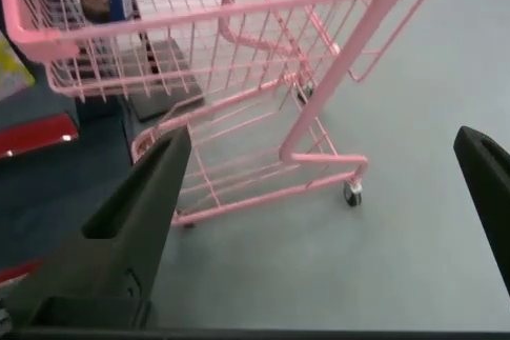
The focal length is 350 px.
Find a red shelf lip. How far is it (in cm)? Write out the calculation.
Position in the image: (27, 136)
Endpoints: (12, 126), (19, 152)
Span in pixels = sqrt((19 - 12)^2 + (152 - 126)^2) = 27 px
True span: about 4.3 cm
Depth = focal length * true span / span in pixels = 350 * 4.3 / 27 = 55.7 cm
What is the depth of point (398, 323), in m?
0.934
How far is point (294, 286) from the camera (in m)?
0.945
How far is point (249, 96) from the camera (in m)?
1.130
